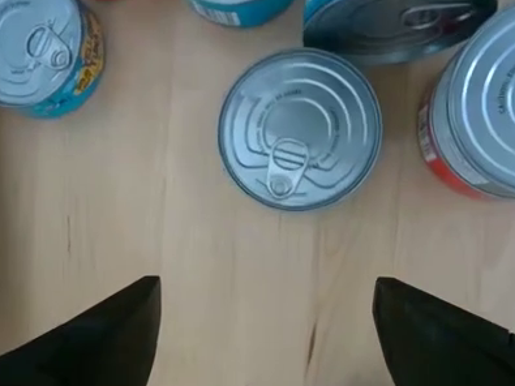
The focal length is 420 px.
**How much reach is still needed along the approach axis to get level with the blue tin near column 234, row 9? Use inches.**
Roughly 6.6 inches

